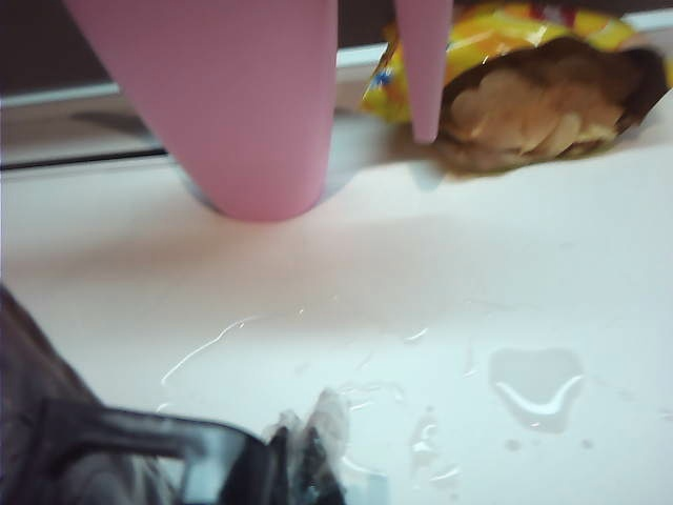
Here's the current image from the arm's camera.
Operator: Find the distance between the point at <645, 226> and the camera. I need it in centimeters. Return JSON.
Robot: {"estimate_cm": 28.1}
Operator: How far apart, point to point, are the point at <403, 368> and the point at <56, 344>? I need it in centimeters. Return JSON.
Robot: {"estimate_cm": 20.1}
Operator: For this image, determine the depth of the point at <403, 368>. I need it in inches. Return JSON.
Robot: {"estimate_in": 9.3}
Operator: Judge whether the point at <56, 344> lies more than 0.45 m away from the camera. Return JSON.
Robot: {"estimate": false}
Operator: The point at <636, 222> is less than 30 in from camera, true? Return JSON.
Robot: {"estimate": true}
